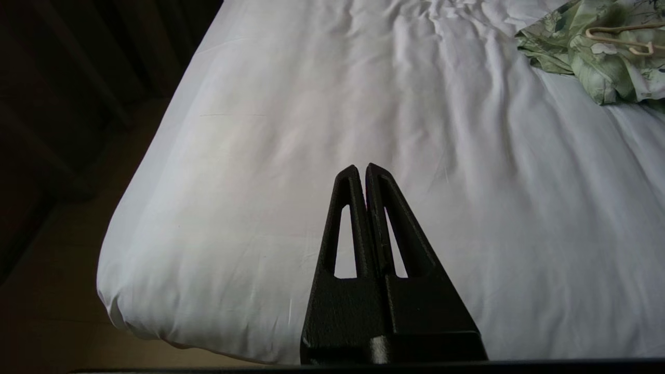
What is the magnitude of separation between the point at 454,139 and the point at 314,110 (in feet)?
0.534

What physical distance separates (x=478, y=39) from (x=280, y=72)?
293 millimetres

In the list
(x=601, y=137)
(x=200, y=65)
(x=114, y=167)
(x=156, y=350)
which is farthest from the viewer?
(x=114, y=167)

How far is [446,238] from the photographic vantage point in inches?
11.90

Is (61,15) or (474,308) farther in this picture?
(61,15)

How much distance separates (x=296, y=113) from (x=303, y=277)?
0.194 m

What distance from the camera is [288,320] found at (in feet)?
0.938

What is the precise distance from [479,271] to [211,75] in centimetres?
39.1

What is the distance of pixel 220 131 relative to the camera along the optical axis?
375mm

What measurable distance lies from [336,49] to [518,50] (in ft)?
0.844

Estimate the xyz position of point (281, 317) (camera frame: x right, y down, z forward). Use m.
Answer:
(-0.043, 0.107, 0.286)

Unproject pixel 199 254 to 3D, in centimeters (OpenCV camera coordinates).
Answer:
(-11.9, 5.5, 30.0)

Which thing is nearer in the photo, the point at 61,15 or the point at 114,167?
the point at 61,15

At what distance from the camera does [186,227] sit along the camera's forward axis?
31.1cm

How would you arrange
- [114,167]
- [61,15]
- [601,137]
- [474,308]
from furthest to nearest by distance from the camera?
[114,167]
[61,15]
[601,137]
[474,308]

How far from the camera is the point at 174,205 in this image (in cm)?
32.3

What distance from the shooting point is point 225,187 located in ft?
1.087

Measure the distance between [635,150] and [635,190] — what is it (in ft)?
0.190

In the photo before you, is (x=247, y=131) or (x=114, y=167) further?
(x=114, y=167)

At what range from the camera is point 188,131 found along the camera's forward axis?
0.376 meters

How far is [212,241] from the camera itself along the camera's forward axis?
30.4 centimetres

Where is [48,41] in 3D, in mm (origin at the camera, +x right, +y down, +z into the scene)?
(-812, -437, 948)

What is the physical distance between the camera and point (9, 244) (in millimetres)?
927
